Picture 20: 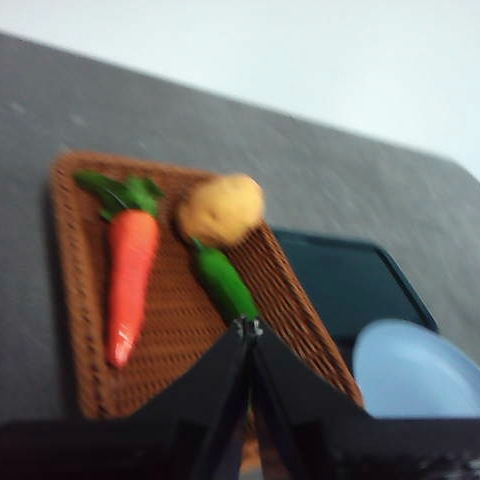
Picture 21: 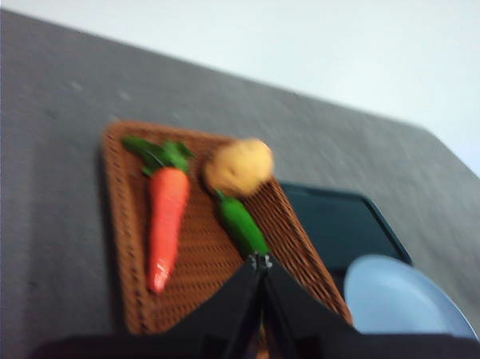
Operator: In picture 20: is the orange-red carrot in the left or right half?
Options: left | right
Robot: left
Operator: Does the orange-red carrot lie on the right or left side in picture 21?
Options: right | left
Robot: left
